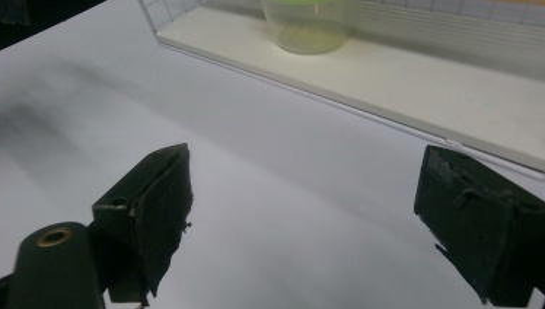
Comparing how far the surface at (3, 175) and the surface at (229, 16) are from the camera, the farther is the surface at (229, 16).
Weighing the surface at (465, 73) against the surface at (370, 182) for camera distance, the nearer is the surface at (370, 182).
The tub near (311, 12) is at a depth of 258 millimetres.
